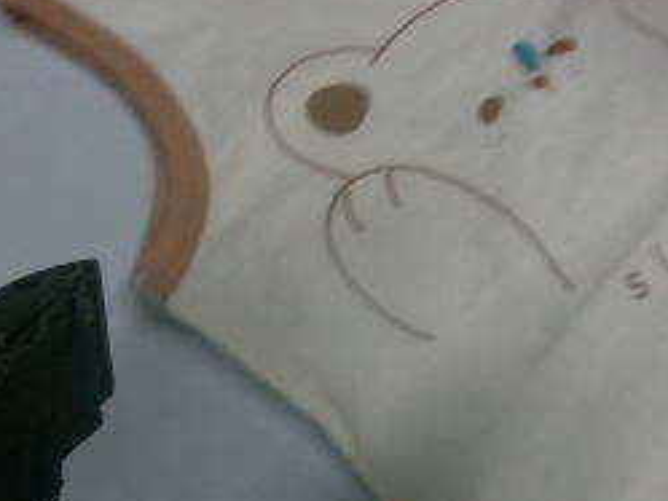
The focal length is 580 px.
Query: Does the camera see pixel <33, 341> at a greater distance than pixel <146, 20>?
Result: No.
Query: Report the depth value at pixel <438, 172>.
Result: About 183 mm from the camera.
Query: Quick one: depth of pixel <567, 119>?
Result: It's roughly 194 mm from the lens.
Query: Kindly provide the distance between pixel <355, 100> and pixel <1, 1>.
Result: ~136 mm
Query: Distance of pixel <355, 100> from the lens?
Result: Estimated at 197 mm.
Query: What distance is there between pixel <323, 89> and pixel <33, 341>?
Result: Roughly 150 mm.
